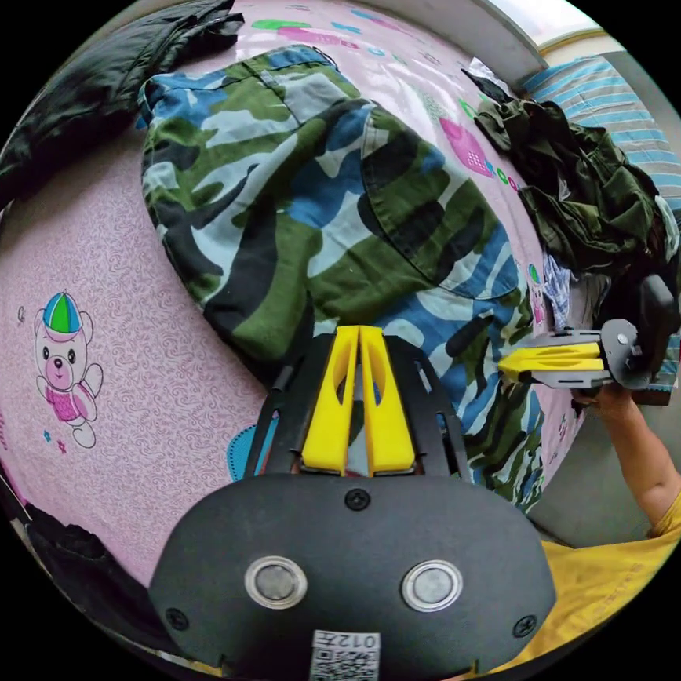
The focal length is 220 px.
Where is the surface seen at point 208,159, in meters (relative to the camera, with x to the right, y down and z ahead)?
(-0.112, -0.147, 0.125)

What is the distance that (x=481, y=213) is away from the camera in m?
0.189

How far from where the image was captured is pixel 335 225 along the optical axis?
0.170m

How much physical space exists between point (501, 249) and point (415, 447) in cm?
25.0

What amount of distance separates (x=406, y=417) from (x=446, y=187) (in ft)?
0.762

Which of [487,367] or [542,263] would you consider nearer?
[487,367]

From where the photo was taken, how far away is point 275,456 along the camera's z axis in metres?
0.063

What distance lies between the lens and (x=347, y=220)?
17.1 cm

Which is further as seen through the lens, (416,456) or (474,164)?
(474,164)

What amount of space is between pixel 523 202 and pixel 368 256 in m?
0.488

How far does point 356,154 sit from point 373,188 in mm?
38

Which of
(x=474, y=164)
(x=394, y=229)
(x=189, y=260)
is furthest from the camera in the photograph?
(x=474, y=164)

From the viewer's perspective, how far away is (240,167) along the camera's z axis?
5.29 inches

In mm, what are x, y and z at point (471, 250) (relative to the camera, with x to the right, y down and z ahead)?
(139, -96, 198)

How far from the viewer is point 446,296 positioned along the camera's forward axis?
0.654 ft

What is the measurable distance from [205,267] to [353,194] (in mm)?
137

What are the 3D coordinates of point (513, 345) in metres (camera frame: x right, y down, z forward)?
(0.220, 0.008, 0.227)

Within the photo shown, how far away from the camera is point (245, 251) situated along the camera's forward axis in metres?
0.149

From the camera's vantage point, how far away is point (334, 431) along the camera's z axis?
2.82 inches

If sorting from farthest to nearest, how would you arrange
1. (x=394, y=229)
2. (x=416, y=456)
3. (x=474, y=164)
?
(x=474, y=164), (x=394, y=229), (x=416, y=456)

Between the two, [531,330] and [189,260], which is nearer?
[189,260]

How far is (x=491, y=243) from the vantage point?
19.7 centimetres

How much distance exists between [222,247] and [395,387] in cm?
15.3
